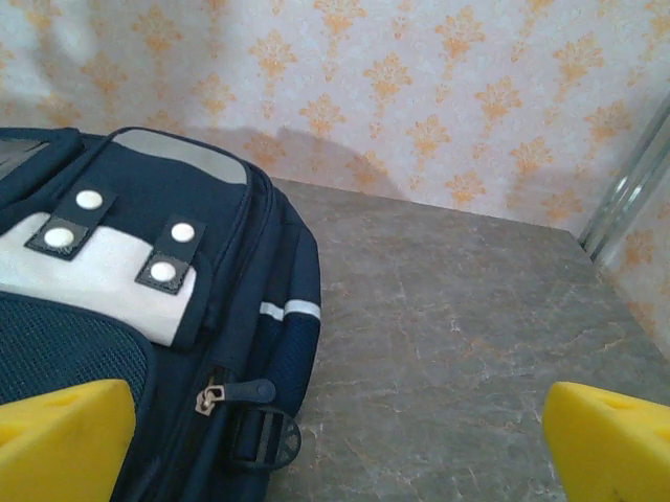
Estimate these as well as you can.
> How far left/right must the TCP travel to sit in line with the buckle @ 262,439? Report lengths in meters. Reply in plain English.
My estimate is 0.041 m to the left.
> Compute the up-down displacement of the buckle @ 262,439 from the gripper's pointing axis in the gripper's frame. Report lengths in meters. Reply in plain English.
Moving 0.111 m down aligns it.
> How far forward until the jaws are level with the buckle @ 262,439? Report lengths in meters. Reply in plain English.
That'd be 0.079 m.
